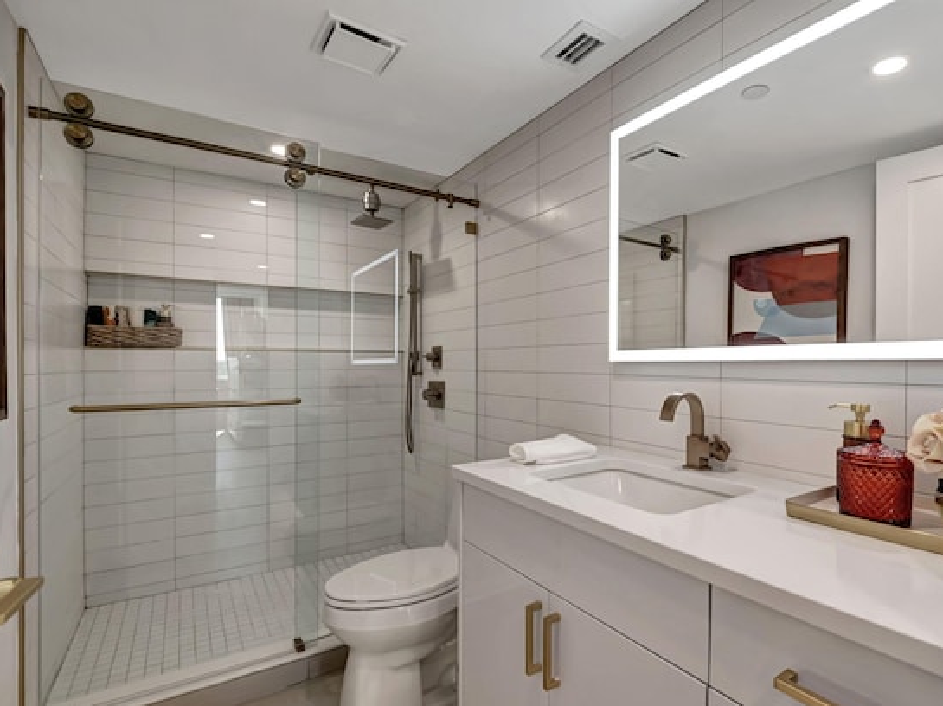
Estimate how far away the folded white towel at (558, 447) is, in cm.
148.5
